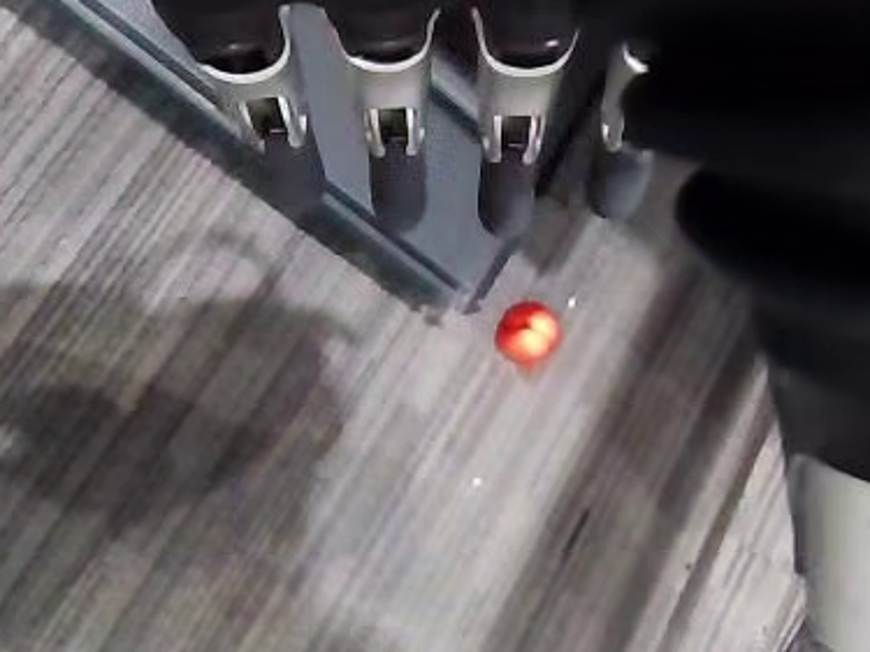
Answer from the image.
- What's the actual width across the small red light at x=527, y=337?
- approximately 0.061 metres
